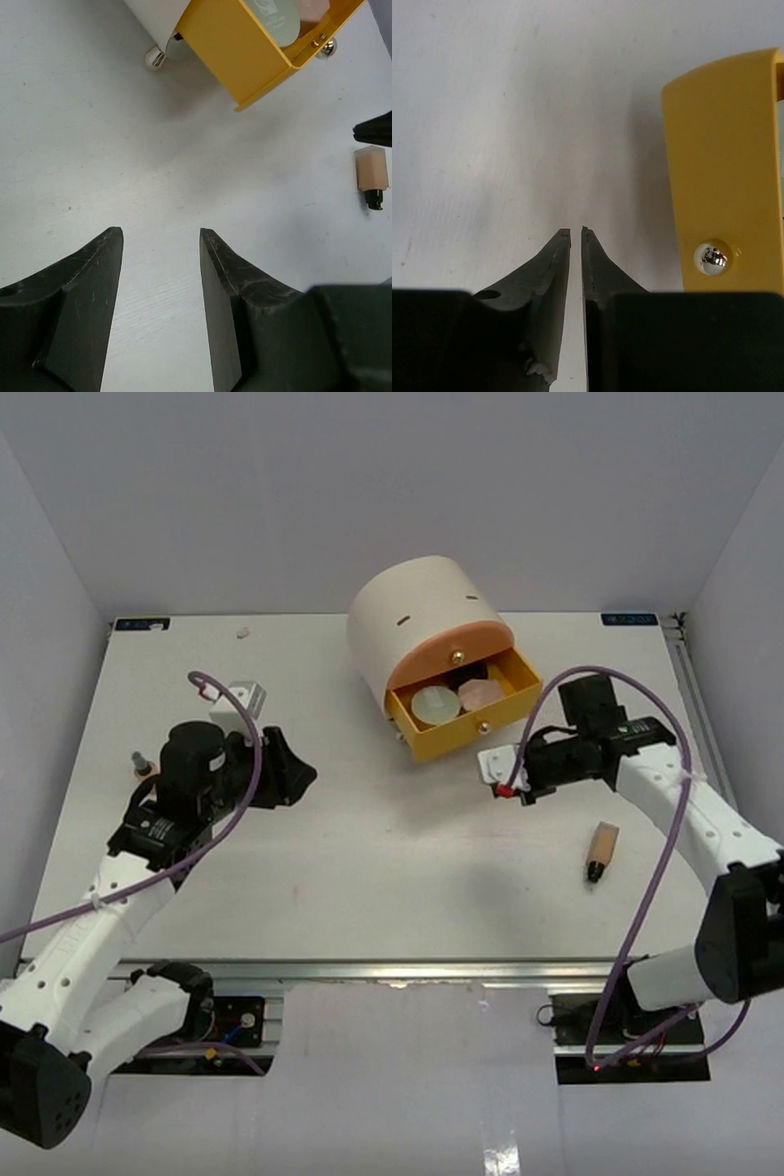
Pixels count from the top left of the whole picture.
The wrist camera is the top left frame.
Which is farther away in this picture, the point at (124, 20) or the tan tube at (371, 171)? tan tube at (371, 171)
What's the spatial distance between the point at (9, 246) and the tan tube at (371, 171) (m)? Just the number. 0.508
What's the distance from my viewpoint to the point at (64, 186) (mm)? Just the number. 319
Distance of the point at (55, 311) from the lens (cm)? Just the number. 6.8
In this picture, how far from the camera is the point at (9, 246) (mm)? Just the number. 285
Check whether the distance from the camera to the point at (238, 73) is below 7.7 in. No.
